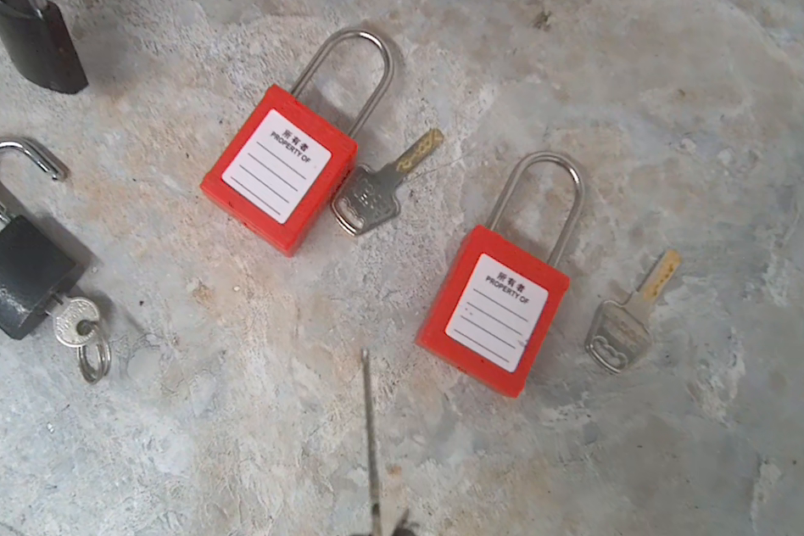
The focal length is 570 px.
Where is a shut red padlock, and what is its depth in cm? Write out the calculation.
Pixel: (277, 170)
Edge pixels: (264, 96), (354, 161)
Size in pixels = √((354 − 264)² + (161 − 96)²) = 111 px
Actual size ≈ 4.0 cm
Distance from the camera = focal length × actual size / size in pixels = 570 × 4.0 / 111 = 20.5 cm
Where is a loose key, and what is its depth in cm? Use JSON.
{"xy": [379, 193], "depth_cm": 22.4}
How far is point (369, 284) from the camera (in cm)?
22.0
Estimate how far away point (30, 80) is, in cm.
20.5
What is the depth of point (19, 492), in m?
0.201
